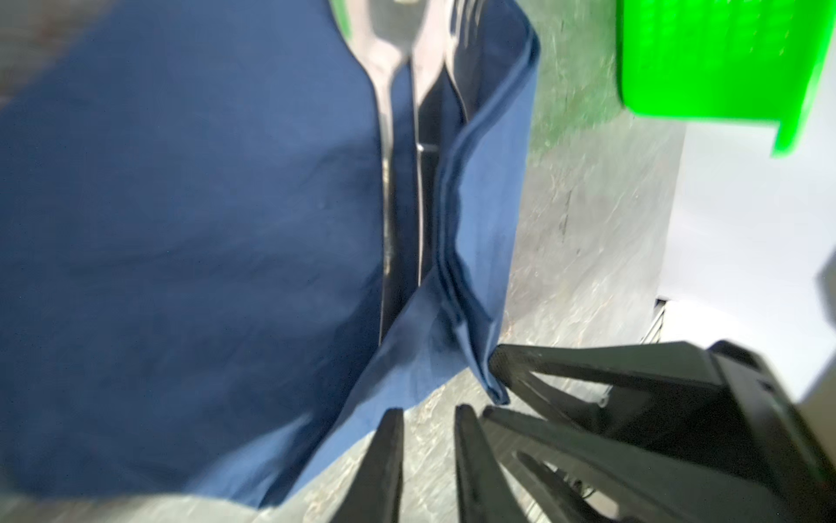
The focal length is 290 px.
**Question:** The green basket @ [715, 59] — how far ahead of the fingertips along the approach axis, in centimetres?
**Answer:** 14.3

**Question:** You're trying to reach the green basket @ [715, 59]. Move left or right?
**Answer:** right

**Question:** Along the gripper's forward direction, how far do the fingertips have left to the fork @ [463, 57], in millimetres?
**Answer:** 79

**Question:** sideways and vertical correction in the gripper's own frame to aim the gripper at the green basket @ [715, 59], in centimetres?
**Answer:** right 17.8, up 10.8

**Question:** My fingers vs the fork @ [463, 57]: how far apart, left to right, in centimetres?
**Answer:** right 1.8

